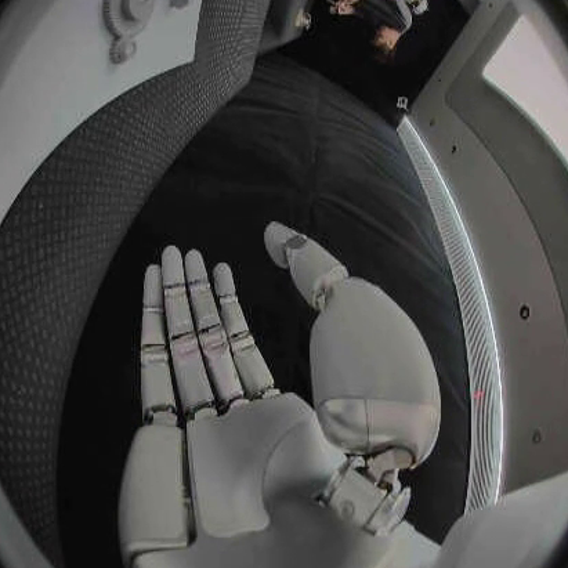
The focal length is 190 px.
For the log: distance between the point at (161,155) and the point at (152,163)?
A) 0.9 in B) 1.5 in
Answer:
A)
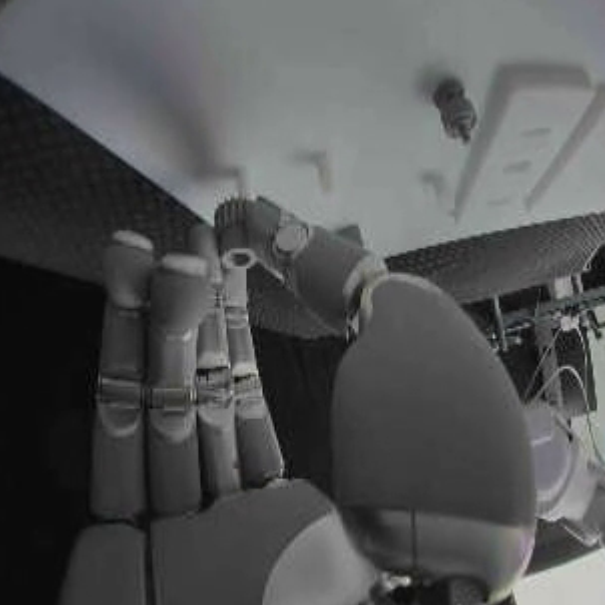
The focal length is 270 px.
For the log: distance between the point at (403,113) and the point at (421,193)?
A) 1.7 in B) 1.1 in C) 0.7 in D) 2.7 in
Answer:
D)
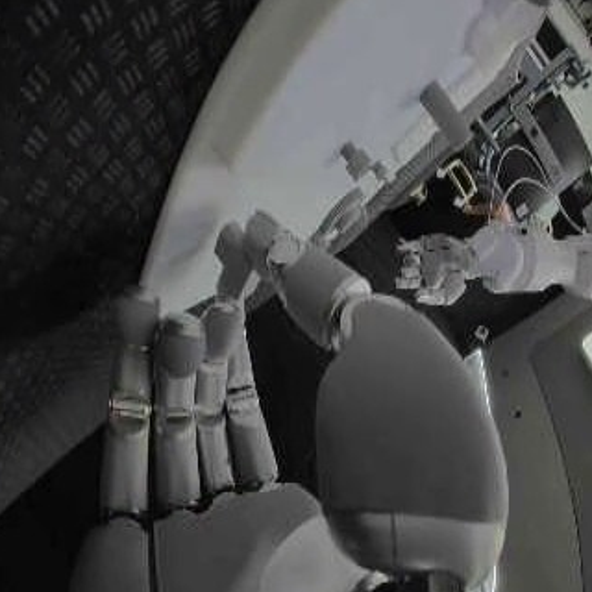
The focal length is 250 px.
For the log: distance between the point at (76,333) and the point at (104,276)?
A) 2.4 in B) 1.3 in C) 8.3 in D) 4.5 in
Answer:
B)
